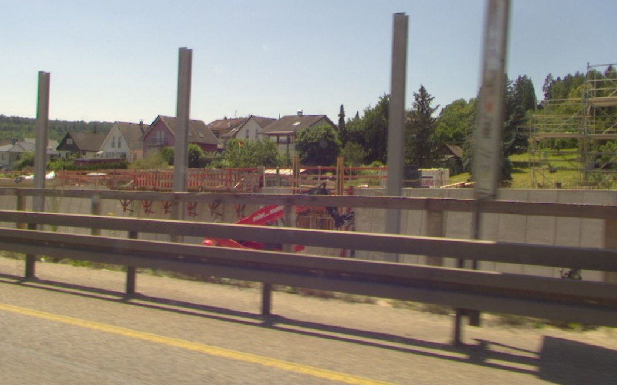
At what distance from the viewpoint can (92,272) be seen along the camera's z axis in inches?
334

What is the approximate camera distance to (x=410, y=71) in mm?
10303

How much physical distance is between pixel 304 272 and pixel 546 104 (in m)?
23.8

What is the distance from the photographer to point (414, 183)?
106ft

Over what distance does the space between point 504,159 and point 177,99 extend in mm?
8346

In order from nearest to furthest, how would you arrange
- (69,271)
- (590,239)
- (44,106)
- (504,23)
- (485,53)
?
1. (485,53)
2. (504,23)
3. (69,271)
4. (44,106)
5. (590,239)

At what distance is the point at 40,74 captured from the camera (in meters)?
14.8

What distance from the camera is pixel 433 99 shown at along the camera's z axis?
192ft

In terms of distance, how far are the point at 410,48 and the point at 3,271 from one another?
759cm

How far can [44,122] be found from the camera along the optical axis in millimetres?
15059

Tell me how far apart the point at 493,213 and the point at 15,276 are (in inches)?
255

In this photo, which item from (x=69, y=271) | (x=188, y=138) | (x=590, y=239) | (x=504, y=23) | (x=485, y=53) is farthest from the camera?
(x=590, y=239)

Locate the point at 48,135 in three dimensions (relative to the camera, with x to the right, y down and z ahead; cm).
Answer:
(-704, -148, 1512)

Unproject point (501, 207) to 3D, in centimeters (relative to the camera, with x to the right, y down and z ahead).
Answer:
(215, 15, 661)

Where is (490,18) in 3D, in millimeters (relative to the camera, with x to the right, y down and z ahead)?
(1506, -1399, 4832)

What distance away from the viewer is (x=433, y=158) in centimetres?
5801

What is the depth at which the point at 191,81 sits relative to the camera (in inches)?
499

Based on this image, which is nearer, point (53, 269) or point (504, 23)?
point (504, 23)

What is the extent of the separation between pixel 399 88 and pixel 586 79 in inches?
1110

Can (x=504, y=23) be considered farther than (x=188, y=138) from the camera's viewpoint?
No

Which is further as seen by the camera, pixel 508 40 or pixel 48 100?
pixel 48 100

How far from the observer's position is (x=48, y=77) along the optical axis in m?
15.1

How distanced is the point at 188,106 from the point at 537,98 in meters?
28.8
